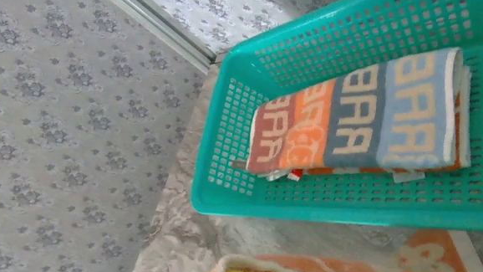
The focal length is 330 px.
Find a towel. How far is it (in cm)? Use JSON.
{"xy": [383, 116], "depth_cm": 35.8}
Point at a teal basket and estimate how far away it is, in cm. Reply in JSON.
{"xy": [428, 9], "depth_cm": 34.5}
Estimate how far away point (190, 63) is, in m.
0.756
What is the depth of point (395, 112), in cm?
35.0
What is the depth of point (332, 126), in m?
0.395
